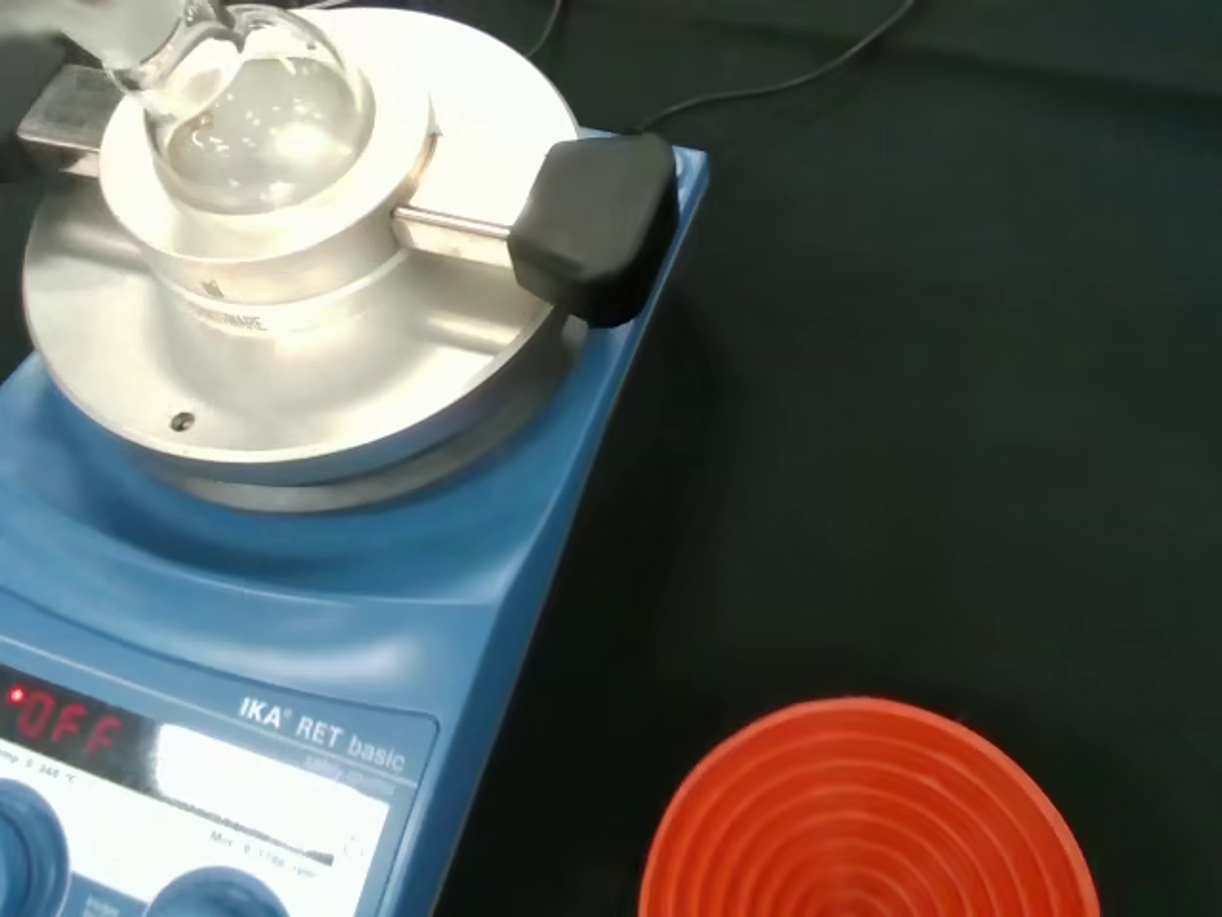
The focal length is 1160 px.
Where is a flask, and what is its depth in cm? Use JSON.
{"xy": [247, 98], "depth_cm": 26.3}
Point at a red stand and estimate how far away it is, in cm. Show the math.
Pixel: (869, 810)
Endpoints: (669, 807), (1054, 807)
Size in pixels = 1054 - 669 = 385 px
Actual size ≈ 8.5 cm
Distance = focal length × actual size / size in pixels = 1160 × 8.5 / 385 = 25.6 cm
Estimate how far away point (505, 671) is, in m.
0.290
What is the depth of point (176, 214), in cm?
26.8
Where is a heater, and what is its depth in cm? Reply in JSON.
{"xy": [285, 574], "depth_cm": 29.3}
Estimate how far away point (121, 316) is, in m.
0.292
